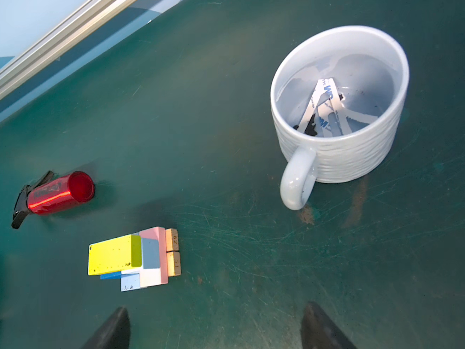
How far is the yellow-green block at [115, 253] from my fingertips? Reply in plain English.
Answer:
Roughly 17.4cm.
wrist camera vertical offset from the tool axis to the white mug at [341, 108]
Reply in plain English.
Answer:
Roughly 4.1cm up.
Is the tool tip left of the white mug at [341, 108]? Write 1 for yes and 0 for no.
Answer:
1
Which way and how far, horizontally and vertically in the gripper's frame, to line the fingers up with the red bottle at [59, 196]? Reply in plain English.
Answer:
Move 22.3cm left and 9.3cm down.
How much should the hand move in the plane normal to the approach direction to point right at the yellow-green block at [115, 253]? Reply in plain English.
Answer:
Move 9.2cm left and 8.1cm down.
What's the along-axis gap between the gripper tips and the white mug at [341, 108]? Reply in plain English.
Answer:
About 18.1cm, forward only.
